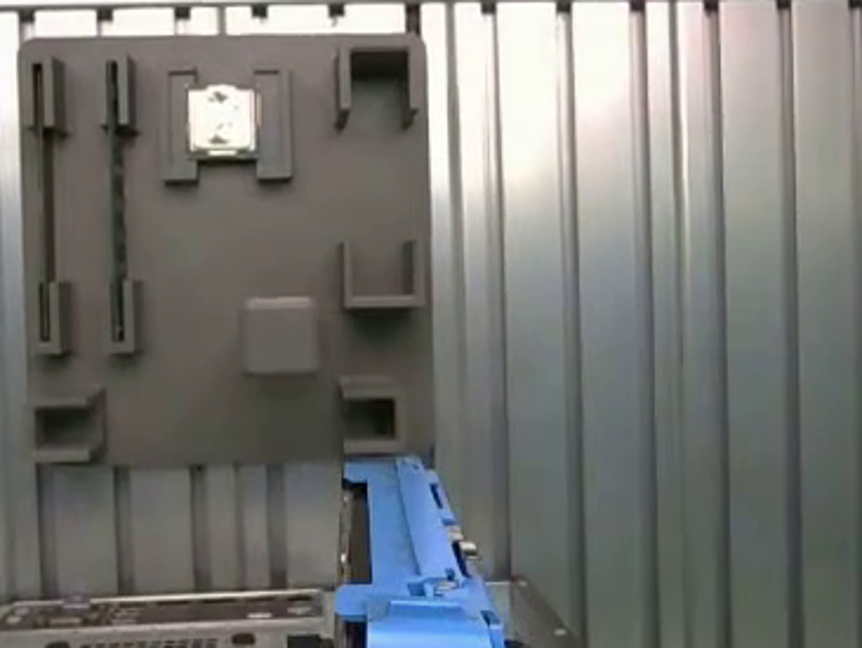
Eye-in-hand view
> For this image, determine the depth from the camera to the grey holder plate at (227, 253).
about 47.4 cm
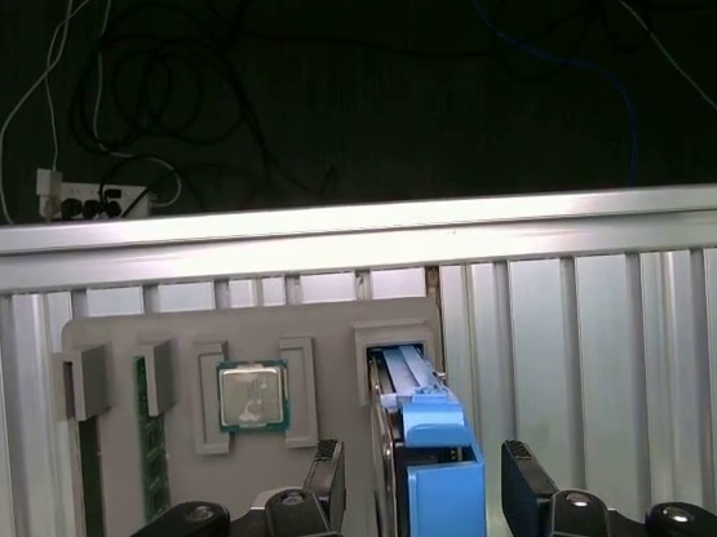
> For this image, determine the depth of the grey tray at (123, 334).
about 27.5 cm
